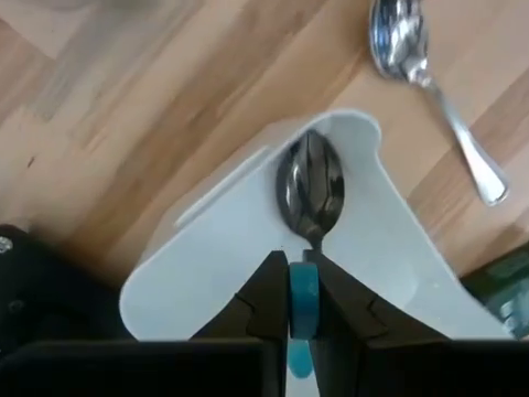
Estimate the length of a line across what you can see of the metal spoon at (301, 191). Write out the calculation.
True span ≈ 4.0 cm
Endpoints: (277, 195), (343, 187)
Span in pixels = √((343 − 277)² + (195 − 187)²) = 66 px
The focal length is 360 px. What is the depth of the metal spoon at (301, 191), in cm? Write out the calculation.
Distance from the camera = focal length × true span ÷ span in pixels = 360 × 4.0 ÷ 66 = 21.8 cm
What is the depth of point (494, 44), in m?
0.23
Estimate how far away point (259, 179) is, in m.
0.23
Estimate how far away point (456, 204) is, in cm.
26.8
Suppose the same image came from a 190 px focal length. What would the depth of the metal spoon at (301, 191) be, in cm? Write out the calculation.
Distance from the camera = focal length × true span ÷ span in pixels = 190 × 4.0 ÷ 66 = 11.5 cm
